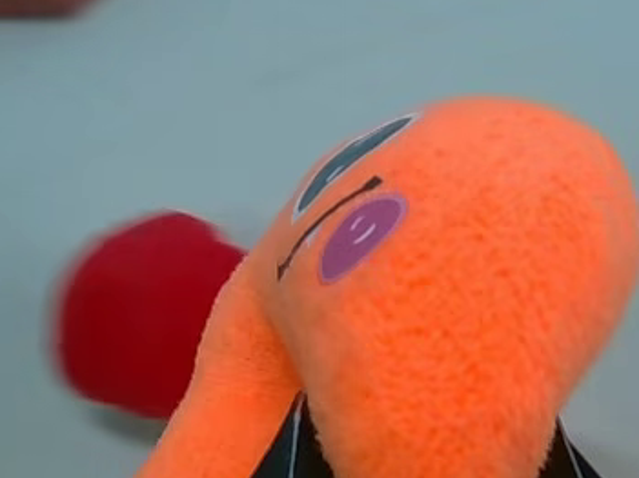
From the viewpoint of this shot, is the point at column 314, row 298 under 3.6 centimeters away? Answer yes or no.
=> no
